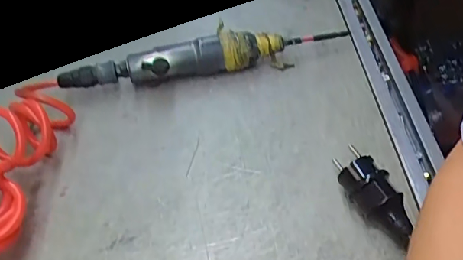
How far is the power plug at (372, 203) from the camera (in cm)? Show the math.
Opposite edges: (348, 146), (411, 233)
Physical size across the line of sight ≈ 9.0 cm
Size in the image = √((411 − 348)² + (233 − 146)²) = 107 px
Focal length ≈ 460 px
Depth = focal length × physical size / size in the image = 460 × 9.0 / 107 = 38.7 cm
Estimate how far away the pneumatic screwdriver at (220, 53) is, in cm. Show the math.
Opposite edges: (95, 64), (346, 35)
Physical size across the line of sight ≈ 28.3 cm
Size in the image = √((346 − 95)² + (64 − 35)²) = 253 px
Depth = focal length × physical size / size in the image = 460 × 28.3 / 253 = 51.5 cm
